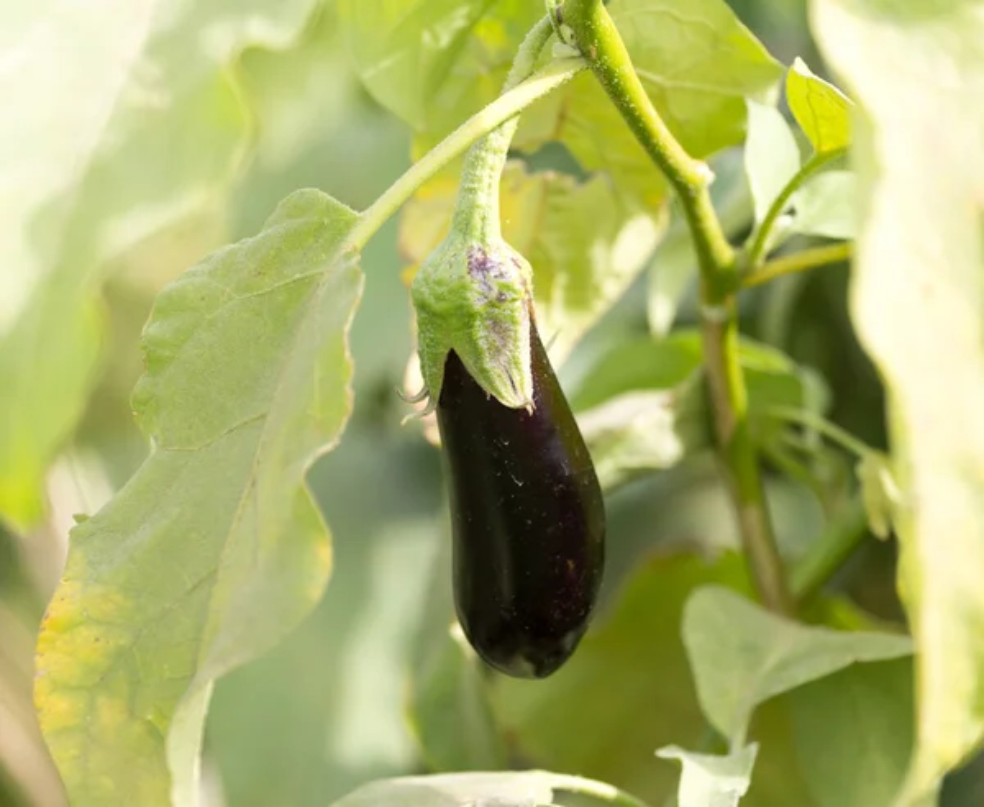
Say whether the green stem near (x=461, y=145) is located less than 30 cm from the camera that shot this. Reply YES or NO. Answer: NO
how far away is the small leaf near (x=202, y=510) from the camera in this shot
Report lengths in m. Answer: around 0.58 m
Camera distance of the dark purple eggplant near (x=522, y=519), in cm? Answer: around 62 cm
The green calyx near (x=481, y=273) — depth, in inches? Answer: around 23 in
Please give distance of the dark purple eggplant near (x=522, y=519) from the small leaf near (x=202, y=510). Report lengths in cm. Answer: around 10 cm
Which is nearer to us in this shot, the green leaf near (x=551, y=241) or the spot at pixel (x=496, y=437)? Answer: the spot at pixel (x=496, y=437)
